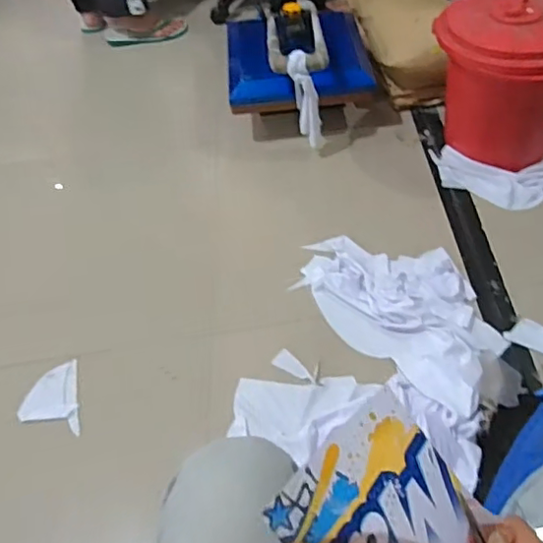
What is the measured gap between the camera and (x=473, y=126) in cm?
131.1

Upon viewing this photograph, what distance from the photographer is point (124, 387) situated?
122.2cm

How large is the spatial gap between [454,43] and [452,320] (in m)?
0.627

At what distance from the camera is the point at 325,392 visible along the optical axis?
112.2 centimetres

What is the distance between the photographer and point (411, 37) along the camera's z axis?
1.440 meters

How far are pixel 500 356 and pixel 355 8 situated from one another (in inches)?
43.98

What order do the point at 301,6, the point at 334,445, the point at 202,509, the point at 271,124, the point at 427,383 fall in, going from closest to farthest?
the point at 334,445 < the point at 202,509 < the point at 427,383 < the point at 301,6 < the point at 271,124

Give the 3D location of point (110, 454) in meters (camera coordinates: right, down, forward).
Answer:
(-0.269, 0.312, 1.181)

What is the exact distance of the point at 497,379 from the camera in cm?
106.0

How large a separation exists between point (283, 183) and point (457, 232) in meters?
0.530

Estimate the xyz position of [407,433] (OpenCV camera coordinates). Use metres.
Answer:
(0.079, 0.089, 0.334)

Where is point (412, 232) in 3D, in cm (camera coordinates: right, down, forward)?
(34.5, -9.6, 136.5)

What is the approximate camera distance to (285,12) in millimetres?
1423

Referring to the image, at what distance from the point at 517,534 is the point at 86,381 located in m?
1.027

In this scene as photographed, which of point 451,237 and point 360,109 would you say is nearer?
point 451,237

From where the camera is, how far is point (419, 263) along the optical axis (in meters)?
1.262

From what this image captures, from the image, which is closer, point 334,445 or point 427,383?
point 334,445

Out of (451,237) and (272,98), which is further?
(272,98)

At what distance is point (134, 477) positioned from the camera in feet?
3.861

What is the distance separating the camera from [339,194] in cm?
154.7

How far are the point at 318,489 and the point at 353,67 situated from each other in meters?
1.361

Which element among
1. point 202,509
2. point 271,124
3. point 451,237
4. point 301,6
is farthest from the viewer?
point 271,124

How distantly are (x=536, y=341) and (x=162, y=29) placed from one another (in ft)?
4.927
